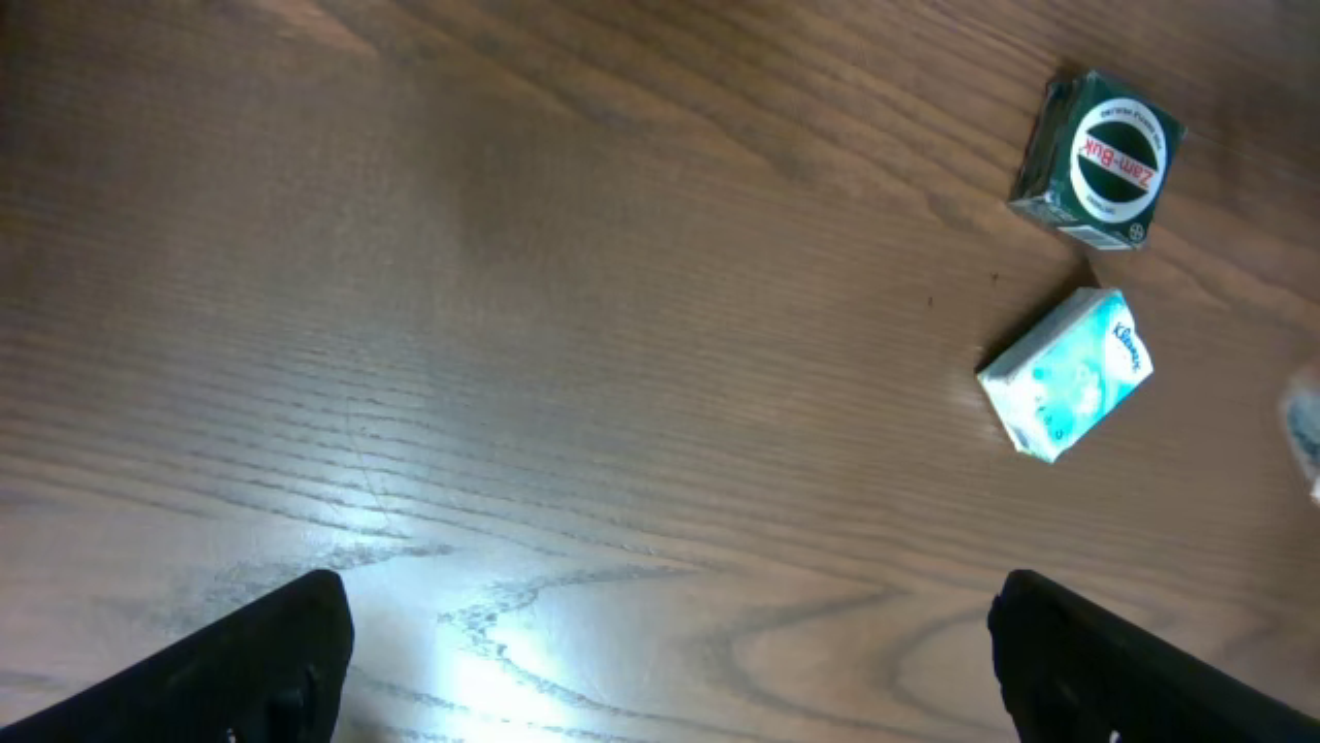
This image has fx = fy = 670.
With the gripper opened to 90 mm, will the green pack fit between the fingers? Answer: yes
From this vantage point, how far off is the green pack (mm)? Answer: 304 mm
